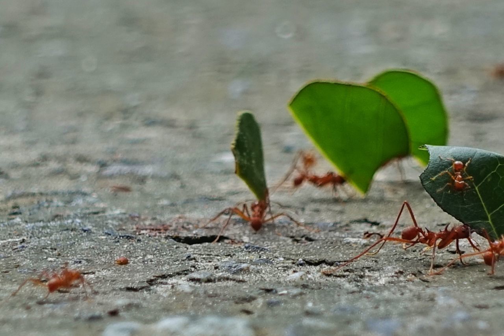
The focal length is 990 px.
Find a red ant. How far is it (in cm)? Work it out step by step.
Pixel: (417, 238)
Edge pixels: (322, 271), (470, 231)
Apparent size = √((470 − 322)² + (271 − 231)²) = 153 px
Real size ≈ 1.3 cm
Depth = focal length × real size / apparent size = 990 × 1.3 / 153 = 8.4 cm
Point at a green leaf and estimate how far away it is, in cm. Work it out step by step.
Pixel: (351, 128)
Edge pixels: (300, 91), (403, 156)
Apparent size = √((403 − 300)² + (156 − 91)²) = 122 px
Real size ≈ 1.2 cm
Depth = focal length × real size / apparent size = 990 × 1.2 / 122 = 9.7 cm
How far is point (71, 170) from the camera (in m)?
0.117
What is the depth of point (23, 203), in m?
0.102
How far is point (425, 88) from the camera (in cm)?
9.9
